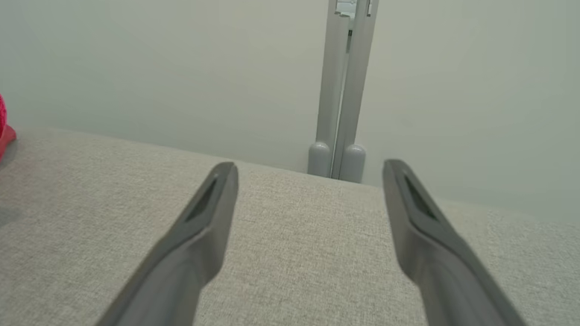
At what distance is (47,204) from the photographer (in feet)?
0.881

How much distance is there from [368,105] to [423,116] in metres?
0.086

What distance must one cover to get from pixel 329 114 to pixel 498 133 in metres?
0.260

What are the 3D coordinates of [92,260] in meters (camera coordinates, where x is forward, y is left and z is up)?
(0.226, 0.120, -0.060)

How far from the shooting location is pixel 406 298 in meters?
0.200

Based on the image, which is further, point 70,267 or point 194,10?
point 194,10

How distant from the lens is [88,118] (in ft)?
2.368

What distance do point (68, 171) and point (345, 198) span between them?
22.8 cm

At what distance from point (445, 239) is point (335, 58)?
0.501 m

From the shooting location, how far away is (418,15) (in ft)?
1.597

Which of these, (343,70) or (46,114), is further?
(46,114)

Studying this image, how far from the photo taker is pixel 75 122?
733 millimetres

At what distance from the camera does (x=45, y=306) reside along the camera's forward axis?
0.661 ft

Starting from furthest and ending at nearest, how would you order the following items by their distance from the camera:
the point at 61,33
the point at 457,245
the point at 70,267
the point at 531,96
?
the point at 61,33, the point at 531,96, the point at 70,267, the point at 457,245

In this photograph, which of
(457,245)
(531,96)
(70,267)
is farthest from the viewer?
(531,96)

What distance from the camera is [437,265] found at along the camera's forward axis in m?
0.076

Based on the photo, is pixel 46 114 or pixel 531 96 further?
pixel 46 114

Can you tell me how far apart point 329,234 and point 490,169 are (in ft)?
1.494

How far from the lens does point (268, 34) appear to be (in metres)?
0.550

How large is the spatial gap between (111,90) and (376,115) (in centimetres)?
48.0

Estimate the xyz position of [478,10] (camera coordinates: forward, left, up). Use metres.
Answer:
(0.466, -0.249, 0.200)

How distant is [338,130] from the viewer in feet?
2.027

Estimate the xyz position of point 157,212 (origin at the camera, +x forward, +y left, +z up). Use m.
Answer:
(0.263, 0.094, -0.035)
